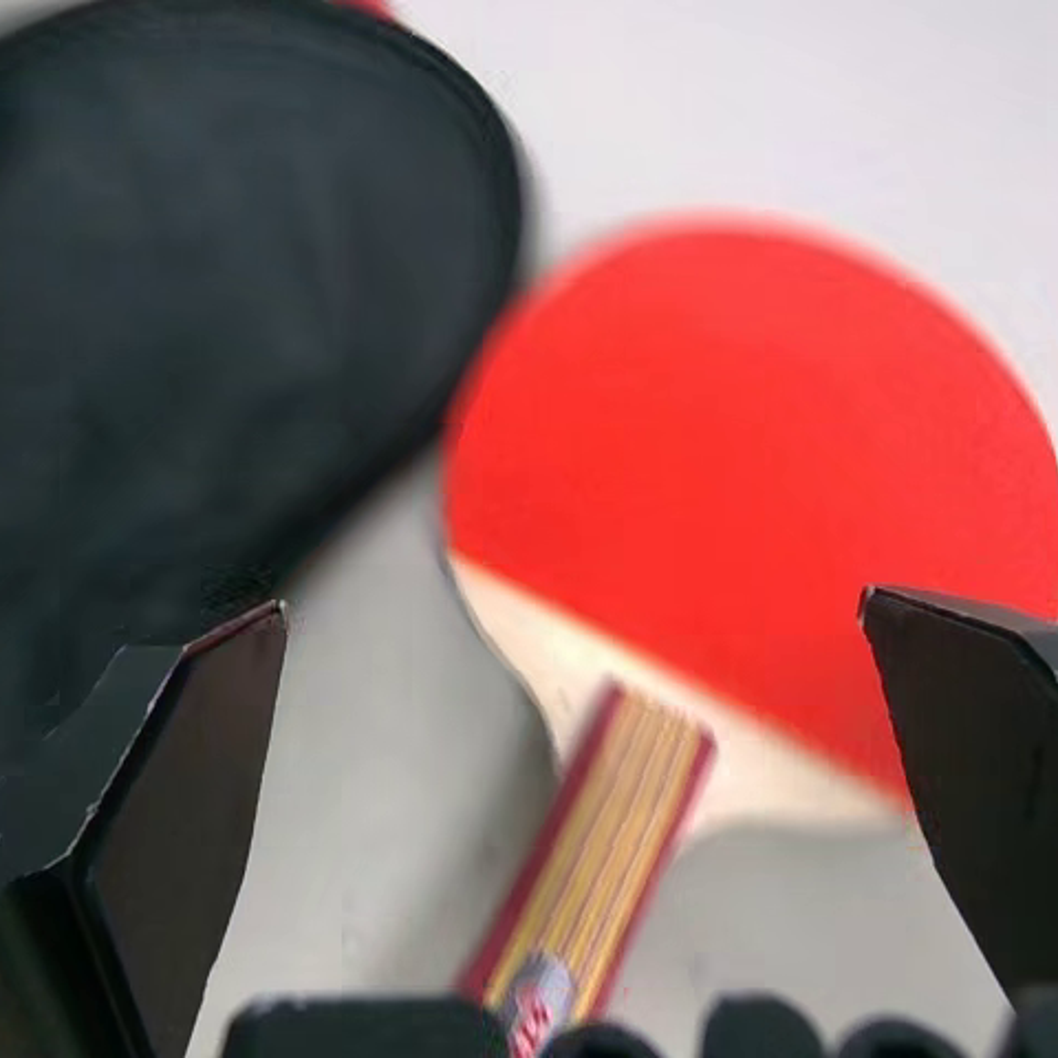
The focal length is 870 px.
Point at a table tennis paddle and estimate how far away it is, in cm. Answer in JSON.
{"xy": [730, 424], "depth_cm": 21.4}
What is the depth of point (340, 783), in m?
0.187
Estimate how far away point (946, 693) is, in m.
0.087
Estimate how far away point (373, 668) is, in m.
0.198
